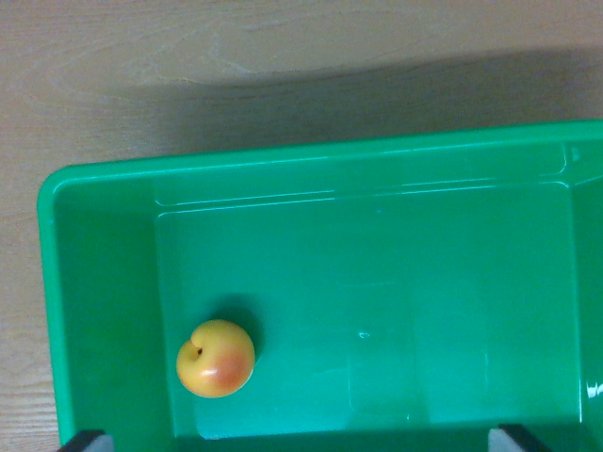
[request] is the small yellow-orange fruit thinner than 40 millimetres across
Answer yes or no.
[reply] No.
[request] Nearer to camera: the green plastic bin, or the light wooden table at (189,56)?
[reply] green plastic bin
